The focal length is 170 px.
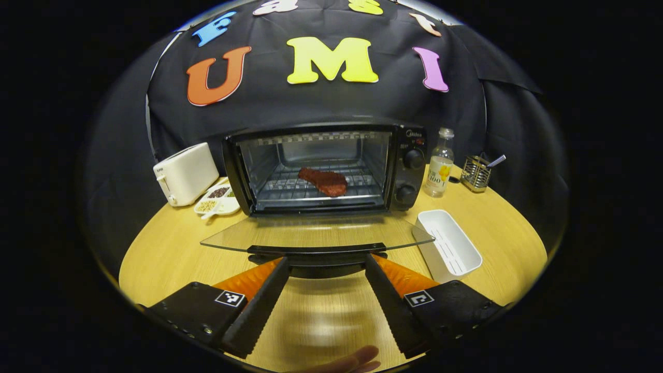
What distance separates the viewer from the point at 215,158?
0.500 m

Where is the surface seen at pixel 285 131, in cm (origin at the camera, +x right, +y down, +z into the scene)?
(-5.9, -9.0, 20.7)

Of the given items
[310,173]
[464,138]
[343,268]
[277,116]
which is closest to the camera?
[343,268]

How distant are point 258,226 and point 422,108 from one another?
2.287 feet

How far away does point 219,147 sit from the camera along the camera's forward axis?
1.599 ft

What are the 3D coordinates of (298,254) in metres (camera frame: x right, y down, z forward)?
(-0.028, 0.068, 0.140)

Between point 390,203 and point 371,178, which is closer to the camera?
point 390,203

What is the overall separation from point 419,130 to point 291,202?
253 millimetres

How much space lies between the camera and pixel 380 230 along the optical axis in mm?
271

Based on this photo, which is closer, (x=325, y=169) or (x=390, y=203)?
(x=390, y=203)

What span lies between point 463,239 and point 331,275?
207 mm

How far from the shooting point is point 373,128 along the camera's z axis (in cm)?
20.9

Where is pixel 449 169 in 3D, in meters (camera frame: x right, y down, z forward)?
(0.272, -0.052, 0.300)

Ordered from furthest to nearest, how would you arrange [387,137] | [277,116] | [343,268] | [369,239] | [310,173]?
[277,116]
[310,173]
[369,239]
[387,137]
[343,268]

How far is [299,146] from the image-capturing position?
0.430m

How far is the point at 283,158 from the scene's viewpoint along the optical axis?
43.3 cm

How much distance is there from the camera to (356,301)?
158 mm

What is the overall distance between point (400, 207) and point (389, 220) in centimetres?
3.4

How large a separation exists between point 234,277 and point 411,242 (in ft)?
0.836

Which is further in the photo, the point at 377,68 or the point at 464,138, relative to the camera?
the point at 464,138

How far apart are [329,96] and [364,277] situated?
56.1 centimetres

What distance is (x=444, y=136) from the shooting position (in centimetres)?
27.2

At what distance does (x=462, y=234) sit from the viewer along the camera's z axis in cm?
18.4
